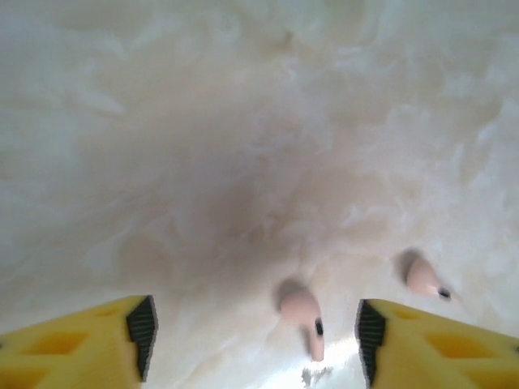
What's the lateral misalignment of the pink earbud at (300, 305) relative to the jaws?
19mm to the right
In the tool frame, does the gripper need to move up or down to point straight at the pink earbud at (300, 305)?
down
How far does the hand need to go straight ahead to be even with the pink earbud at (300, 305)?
36mm
